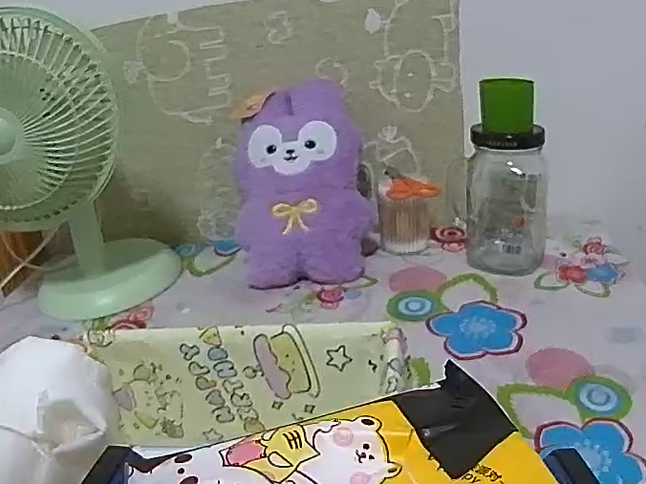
Q: To slide the purple plush rabbit until it touches the green desk fan, which way, right or left, must the purple plush rabbit be pushed as seen in the image?
A: Left
Q: To push the green desk fan out of the shot without it ever being centred, should the camera turn left or right?
A: Right
Q: If y increases upward from the bottom of the image, is the y of the purple plush rabbit minus the y of the green desk fan negative or positive?
A: Negative
Q: If the photo were a map with north at the top, would the purple plush rabbit be north of the green desk fan?
A: No
